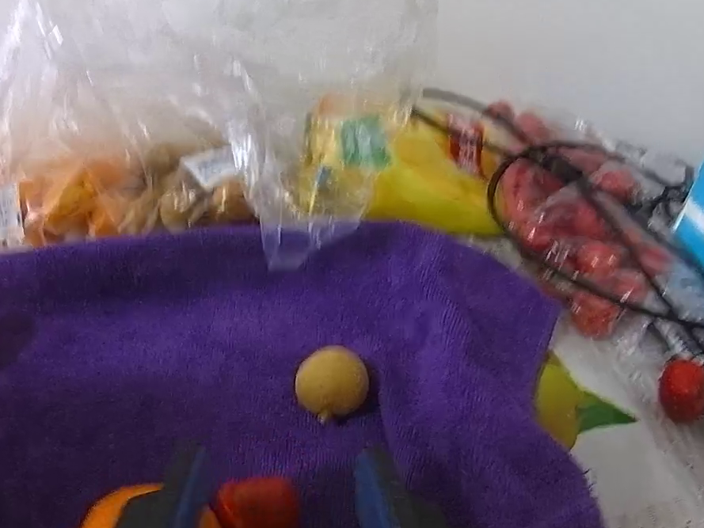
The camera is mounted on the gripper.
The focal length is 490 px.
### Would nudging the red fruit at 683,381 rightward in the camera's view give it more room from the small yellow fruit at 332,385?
yes

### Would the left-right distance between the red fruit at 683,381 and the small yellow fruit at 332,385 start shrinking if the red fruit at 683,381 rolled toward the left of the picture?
yes

